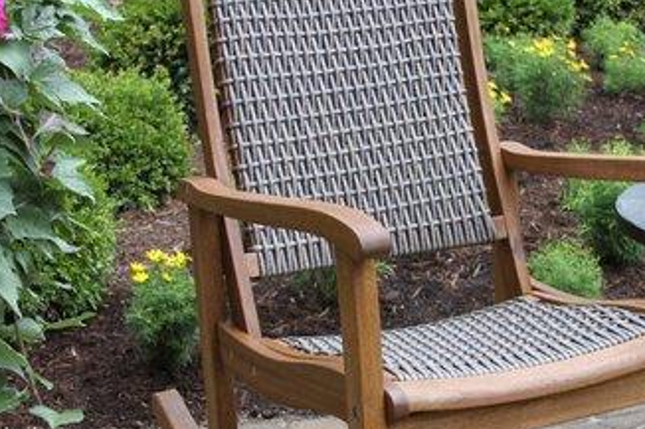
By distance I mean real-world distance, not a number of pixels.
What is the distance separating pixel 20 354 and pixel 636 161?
1110mm

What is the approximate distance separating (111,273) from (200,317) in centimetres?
111

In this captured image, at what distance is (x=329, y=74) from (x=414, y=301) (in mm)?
1002

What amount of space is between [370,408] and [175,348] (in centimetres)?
128

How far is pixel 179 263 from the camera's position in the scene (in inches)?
145

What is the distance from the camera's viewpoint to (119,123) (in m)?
4.39

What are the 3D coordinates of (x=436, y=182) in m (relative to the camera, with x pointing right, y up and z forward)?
(0.23, 0.06, 3.14)

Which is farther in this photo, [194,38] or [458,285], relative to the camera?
[458,285]

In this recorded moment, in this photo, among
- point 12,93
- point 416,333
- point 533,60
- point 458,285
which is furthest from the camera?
point 533,60

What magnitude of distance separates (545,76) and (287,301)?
1538 millimetres

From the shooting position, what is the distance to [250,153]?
2976 millimetres

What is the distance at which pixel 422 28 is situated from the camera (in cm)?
319

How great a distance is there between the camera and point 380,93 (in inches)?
124

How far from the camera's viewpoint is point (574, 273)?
383 centimetres

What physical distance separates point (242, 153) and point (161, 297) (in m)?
0.62

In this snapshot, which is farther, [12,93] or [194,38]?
[194,38]

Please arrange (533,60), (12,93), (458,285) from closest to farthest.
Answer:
(12,93) → (458,285) → (533,60)

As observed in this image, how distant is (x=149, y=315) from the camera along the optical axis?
346 centimetres

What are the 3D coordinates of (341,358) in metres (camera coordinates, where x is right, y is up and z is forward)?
(0.03, -0.23, 2.47)

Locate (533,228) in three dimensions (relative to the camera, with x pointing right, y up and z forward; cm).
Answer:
(60, -4, 441)

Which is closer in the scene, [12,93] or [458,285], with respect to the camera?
[12,93]

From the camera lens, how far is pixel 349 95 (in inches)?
122

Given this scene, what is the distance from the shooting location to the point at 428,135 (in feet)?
10.4
